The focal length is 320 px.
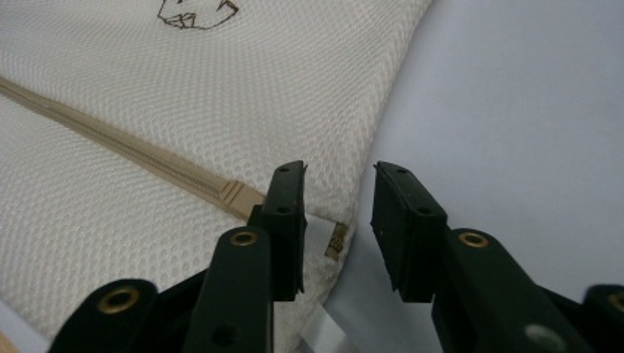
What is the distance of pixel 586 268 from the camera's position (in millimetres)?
108

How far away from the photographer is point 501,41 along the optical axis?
0.546ft

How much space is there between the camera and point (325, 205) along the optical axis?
0.386 ft

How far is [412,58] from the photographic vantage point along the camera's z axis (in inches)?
6.63

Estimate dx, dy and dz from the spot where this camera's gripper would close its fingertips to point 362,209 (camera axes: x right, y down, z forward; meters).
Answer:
(0.010, 0.006, 0.007)

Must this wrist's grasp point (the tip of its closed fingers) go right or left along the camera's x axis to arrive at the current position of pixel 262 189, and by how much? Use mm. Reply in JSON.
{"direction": "left", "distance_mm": 27}

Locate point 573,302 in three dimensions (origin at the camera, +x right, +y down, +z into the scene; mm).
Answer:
(50, 24, 60)

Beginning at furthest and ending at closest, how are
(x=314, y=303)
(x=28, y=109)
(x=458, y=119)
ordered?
(x=28, y=109), (x=458, y=119), (x=314, y=303)

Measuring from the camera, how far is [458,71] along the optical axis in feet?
0.522

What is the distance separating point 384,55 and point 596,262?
12.2 centimetres

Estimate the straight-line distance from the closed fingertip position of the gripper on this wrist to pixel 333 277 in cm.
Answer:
2.8

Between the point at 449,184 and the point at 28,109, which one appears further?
the point at 28,109

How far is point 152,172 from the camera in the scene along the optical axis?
0.146 meters

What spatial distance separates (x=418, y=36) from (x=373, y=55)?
0.032 metres

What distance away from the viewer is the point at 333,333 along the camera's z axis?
0.308 ft

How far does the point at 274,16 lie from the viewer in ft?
0.651

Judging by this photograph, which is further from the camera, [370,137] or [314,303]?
[370,137]

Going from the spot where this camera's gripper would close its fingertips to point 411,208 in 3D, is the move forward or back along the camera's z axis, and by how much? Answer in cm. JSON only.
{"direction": "back", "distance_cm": 3.9}

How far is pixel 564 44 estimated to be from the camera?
16.1cm

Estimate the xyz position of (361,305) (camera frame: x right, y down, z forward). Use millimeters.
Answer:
(17, 45, 112)

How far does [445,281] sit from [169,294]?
5.8cm

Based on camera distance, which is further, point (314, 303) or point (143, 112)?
point (143, 112)

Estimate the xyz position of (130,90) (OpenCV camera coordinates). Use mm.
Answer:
(-102, -48, 178)

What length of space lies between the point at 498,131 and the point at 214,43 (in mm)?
164

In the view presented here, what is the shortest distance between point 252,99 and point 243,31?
5.9 centimetres

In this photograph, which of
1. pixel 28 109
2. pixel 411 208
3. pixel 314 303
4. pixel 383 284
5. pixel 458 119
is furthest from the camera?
pixel 28 109

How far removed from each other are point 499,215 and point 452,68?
8.0 centimetres
